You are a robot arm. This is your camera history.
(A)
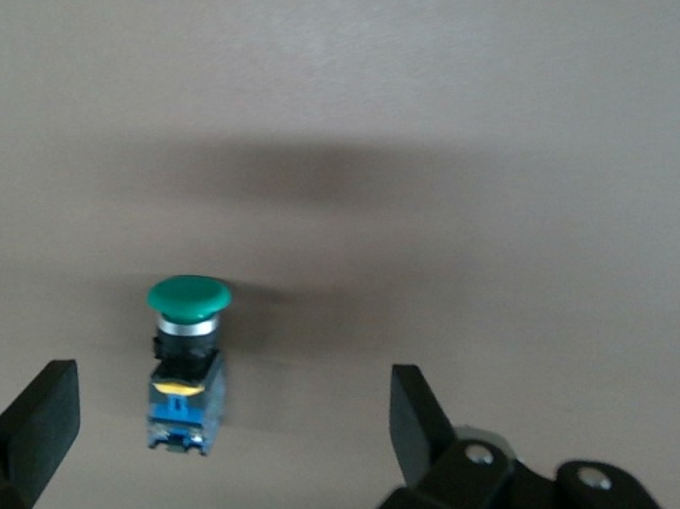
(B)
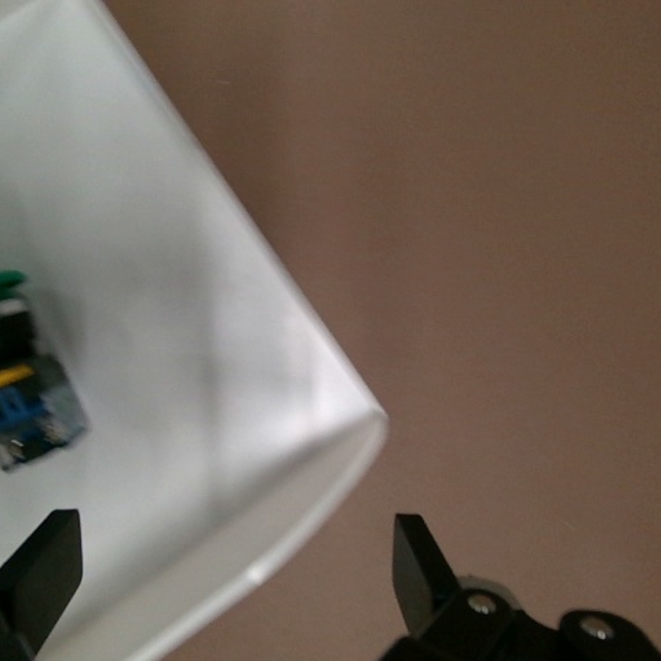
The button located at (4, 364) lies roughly 12.5 cm from the fingertips.
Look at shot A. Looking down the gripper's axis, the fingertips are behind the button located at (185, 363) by 7.9 cm.
